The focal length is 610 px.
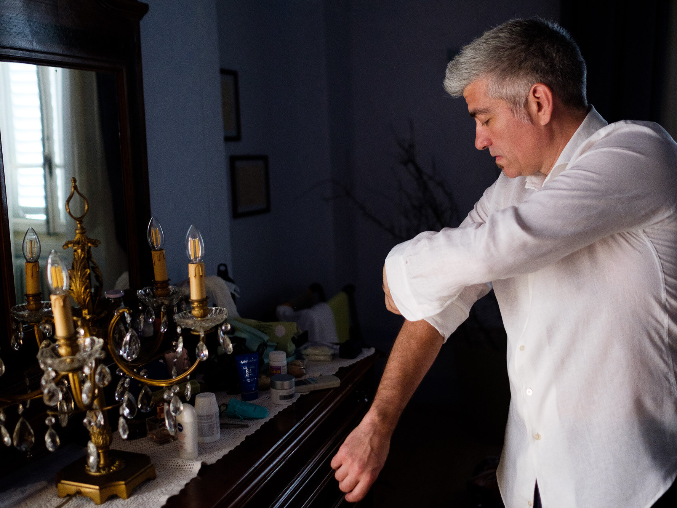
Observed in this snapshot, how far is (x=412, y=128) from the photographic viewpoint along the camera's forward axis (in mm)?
4046

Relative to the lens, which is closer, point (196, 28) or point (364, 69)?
point (196, 28)

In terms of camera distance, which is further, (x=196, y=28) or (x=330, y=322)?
(x=330, y=322)

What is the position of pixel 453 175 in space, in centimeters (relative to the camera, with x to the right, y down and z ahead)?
(76, -51, 400)

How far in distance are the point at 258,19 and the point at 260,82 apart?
364 millimetres

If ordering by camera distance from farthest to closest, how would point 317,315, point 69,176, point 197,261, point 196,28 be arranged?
point 317,315, point 196,28, point 69,176, point 197,261

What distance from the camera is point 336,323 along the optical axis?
3.50 m

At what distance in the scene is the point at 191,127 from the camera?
2.33 metres

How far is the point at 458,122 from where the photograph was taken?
3.93 metres

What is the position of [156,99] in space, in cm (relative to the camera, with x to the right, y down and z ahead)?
(-63, -54, 213)

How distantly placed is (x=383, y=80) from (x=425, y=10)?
502 millimetres

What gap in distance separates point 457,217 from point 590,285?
2.86m

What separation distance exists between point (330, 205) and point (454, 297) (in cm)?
308

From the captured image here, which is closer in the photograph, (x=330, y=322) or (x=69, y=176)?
(x=69, y=176)

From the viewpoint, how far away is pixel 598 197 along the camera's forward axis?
3.46 ft

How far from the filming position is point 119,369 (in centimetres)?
174

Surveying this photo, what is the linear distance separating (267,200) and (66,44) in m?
2.06

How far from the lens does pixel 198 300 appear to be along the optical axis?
1.15 metres

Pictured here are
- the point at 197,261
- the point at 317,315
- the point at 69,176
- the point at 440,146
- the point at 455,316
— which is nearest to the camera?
the point at 197,261

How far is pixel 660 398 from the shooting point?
117 cm

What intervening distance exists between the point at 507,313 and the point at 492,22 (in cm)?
291

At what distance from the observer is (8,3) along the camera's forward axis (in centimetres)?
150

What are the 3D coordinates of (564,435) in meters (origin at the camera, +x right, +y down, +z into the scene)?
(0.45, 0.36, 1.22)
